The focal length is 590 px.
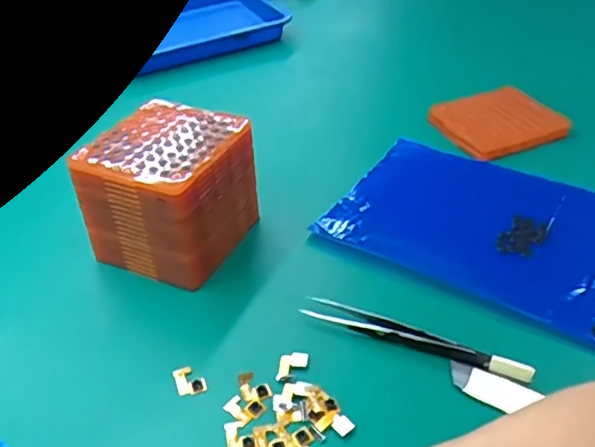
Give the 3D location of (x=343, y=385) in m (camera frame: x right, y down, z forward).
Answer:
(0.024, 0.085, 0.309)

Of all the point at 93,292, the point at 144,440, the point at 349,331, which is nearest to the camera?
the point at 144,440

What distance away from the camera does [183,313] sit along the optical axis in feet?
1.18

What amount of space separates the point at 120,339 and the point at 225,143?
0.13 meters

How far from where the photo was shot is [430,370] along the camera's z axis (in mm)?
314

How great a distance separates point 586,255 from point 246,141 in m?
0.23

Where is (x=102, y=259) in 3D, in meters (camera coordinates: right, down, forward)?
(-0.131, 0.024, 0.394)

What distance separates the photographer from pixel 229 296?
1.219 feet

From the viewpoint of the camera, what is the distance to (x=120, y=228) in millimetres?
364

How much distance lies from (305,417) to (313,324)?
2.44 inches

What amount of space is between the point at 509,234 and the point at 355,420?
0.592ft

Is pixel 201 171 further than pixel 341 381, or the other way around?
pixel 201 171

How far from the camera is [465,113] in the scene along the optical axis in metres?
0.51

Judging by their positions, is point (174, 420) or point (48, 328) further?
point (48, 328)

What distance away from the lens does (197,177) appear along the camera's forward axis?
13.53 inches

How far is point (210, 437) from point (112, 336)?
0.09 meters

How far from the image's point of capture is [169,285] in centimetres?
37.6

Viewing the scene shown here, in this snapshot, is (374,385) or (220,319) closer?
(374,385)

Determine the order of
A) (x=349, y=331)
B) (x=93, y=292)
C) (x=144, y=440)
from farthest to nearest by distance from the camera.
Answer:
(x=93, y=292) > (x=349, y=331) > (x=144, y=440)

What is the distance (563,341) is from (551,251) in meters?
0.08

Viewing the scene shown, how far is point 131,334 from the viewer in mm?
344

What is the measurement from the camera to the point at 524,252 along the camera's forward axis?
385 mm

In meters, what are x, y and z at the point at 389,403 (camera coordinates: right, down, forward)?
(0.047, 0.093, 0.302)
